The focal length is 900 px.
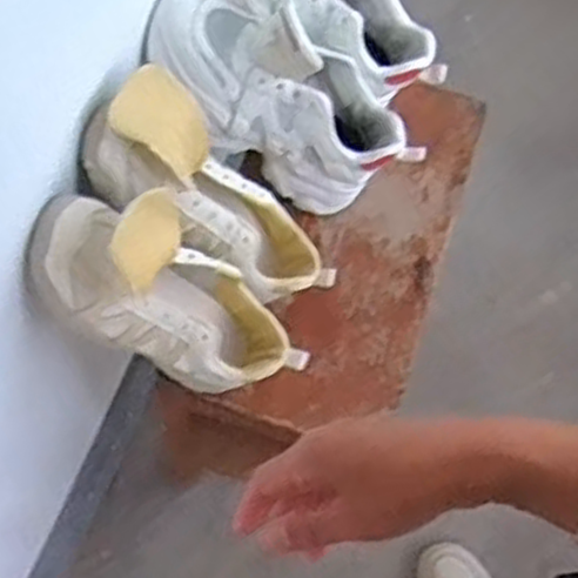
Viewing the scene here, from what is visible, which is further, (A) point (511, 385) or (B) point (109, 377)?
(A) point (511, 385)

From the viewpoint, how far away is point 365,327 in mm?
816

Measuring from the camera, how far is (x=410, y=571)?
3.964ft

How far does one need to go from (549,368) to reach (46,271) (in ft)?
3.136

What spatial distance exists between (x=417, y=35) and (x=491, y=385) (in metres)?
0.745

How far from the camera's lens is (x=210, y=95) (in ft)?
2.416

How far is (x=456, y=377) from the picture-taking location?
1.420 m

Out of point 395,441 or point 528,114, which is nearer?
point 395,441

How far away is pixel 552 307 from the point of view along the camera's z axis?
4.567 ft

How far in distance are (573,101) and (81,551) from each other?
103.2cm

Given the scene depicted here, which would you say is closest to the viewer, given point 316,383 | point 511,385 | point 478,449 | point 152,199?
point 478,449

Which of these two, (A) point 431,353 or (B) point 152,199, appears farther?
(A) point 431,353

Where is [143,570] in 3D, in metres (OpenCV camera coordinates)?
(-0.201, 0.389, 1.229)

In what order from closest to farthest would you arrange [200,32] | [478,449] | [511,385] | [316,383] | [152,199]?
[478,449]
[152,199]
[200,32]
[316,383]
[511,385]

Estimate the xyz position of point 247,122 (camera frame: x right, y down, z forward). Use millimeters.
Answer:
(-35, -139, 749)

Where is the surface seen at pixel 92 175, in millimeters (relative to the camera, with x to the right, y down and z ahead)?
(-150, -86, 677)

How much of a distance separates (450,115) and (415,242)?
0.152 meters

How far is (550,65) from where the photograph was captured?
1.594m

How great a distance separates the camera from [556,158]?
1.495 metres

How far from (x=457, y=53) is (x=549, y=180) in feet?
0.862

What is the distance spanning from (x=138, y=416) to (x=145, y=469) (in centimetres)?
8.1

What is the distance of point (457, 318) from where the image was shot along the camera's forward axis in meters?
1.403

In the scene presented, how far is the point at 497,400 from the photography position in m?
1.415
